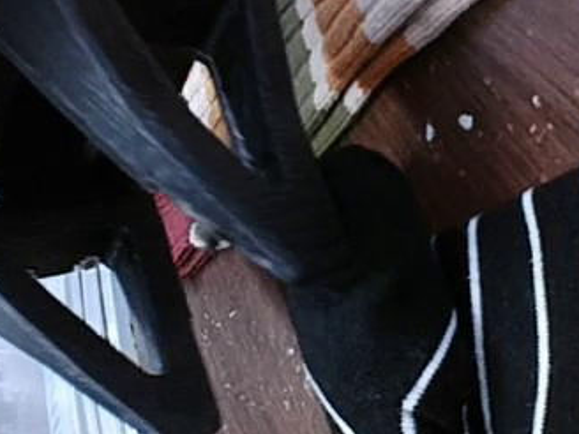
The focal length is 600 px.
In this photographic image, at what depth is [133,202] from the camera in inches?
6.08

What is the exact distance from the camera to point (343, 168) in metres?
0.113

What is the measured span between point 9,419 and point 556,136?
516mm

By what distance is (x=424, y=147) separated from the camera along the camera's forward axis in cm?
12.3

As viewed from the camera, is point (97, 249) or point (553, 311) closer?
point (553, 311)

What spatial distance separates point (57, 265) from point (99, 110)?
65 millimetres

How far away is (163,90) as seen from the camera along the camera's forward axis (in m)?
0.090

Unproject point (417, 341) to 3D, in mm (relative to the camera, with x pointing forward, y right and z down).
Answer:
(93, 20, 20)

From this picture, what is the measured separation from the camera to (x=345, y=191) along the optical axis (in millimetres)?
110

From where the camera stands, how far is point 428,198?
120 mm

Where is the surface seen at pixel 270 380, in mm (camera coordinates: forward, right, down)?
(155, -6, 43)

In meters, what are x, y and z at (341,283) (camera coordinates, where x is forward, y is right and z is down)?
(0.098, 0.008, 0.011)

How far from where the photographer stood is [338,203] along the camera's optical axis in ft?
0.352

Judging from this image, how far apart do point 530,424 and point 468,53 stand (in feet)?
0.245

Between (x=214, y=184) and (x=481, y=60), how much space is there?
0.204 feet

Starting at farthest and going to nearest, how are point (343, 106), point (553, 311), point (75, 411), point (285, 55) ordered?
point (75, 411) > point (343, 106) > point (285, 55) > point (553, 311)

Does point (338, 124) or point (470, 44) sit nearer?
point (470, 44)

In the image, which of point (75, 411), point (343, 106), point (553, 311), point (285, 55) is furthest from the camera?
point (75, 411)

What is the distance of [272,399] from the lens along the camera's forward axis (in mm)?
153

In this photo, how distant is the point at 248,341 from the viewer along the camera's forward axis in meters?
0.167

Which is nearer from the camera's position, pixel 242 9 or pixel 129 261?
pixel 242 9

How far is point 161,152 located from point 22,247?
6.2cm

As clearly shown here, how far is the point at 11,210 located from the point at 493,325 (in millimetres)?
108
